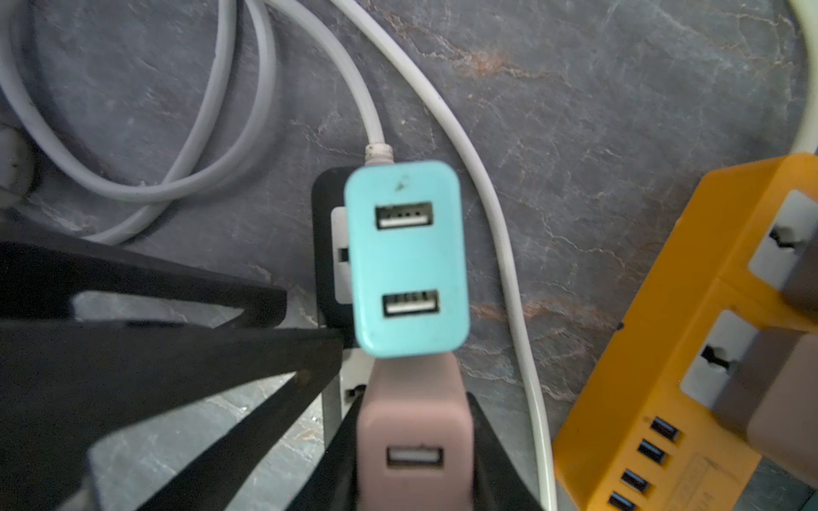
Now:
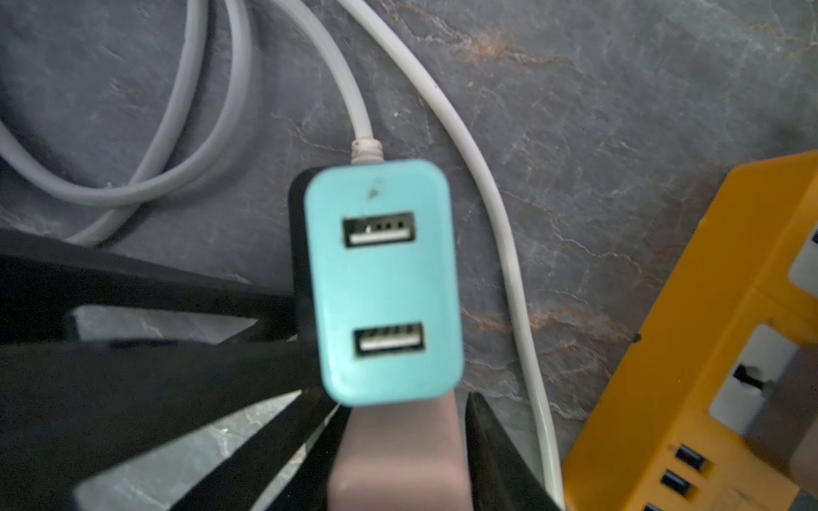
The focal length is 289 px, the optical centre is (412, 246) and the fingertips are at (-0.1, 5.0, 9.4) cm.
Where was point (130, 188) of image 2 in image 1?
[164, 186]
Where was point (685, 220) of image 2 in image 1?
[664, 219]
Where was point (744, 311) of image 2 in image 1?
[710, 299]
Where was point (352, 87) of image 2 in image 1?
[365, 97]
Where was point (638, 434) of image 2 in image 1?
[619, 410]
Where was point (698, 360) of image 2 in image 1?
[671, 342]
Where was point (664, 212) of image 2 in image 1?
[644, 212]
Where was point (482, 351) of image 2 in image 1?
[480, 337]
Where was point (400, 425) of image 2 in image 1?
[416, 375]
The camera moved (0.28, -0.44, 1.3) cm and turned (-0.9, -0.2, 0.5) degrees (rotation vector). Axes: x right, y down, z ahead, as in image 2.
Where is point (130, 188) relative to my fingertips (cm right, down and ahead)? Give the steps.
Same point in image 1: (164, 186)
Lens distortion: small
Without the rotation = (164, 186) rotated by (0.9, 0.2, -0.5) degrees = (164, 184)
Disparity in x = 164 − 130 = 34 px
Pixels from centre = 164 − 412 = -248 px
Depth = (focal length × move right − pixels from centre × move ahead) / disparity = (289 × 0.28 − (-248) × 1.3) / 34 = (80.92 − (-322.4)) / 34 = 403.32 / 34 = 11.9 cm
Right of the camera ≈ -11.7 cm
Down from the camera ≈ -2.2 cm
Offset = (right, down, depth) − fingertips = (-11.7, -2.2, 11.9) − (-0.1, 5.0, 9.4) = (-11.6, -7.2, 2.5) cm
Between the fingers? no
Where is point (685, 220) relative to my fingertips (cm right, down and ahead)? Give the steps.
Same point in image 1: (664, 219)
Lens distortion: small
Without the rotation = (664, 219) rotated by (0.9, 0.2, -0.5) degrees = (666, 212)
Disparity in x = 666 − 685 = -19 px
Pixels from centre = 666 − 412 = 254 px
Depth = (focal length × move right − pixels from centre × move ahead) / disparity = (289 × 0.28 − 254 × 1.3) / (-19) = (80.92 − 330.2) / (-19) = -249.28 / (-19) = 13.1 cm
Right of the camera = (x − centre x) × depth / focal length = (685 − 412) × 13.1 / 289 = 12.4 cm
Down from the camera = (y − centre y) × depth / focal length = (220 − 246) × 13.1 / 289 = -1.2 cm
Offset = (right, down, depth) − fingertips = (12.4, -1.2, 13.1) − (-0.1, 5.0, 9.4) = (12.5, -6.2, 3.7) cm
Between the fingers? no
